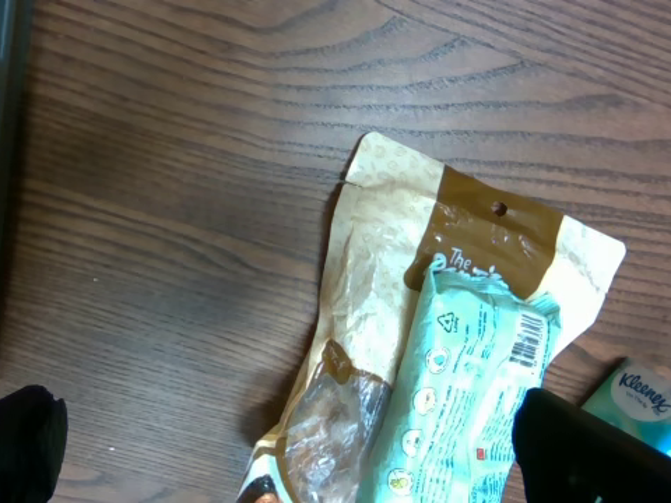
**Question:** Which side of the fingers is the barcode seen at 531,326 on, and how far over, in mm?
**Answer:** 122 mm right or so.

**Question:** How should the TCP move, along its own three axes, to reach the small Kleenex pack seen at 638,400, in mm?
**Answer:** Move the gripper 189 mm right, 99 mm down and 105 mm forward.

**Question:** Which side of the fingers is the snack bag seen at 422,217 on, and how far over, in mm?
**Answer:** 70 mm right or so.

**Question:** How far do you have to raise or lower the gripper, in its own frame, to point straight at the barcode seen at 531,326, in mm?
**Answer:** The up/down move of the end effector in its own frame that lines it up with the barcode seen at 531,326 is 53 mm down.

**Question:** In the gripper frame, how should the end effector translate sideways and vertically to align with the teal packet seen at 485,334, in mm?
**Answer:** To line the gripper up with the teal packet seen at 485,334 in its own frame, it should move 96 mm right and 51 mm down.

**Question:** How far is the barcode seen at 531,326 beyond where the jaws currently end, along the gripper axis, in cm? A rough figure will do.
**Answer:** Something like 11 cm.

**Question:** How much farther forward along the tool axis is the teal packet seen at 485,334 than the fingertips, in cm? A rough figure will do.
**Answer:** About 10 cm, forward only.

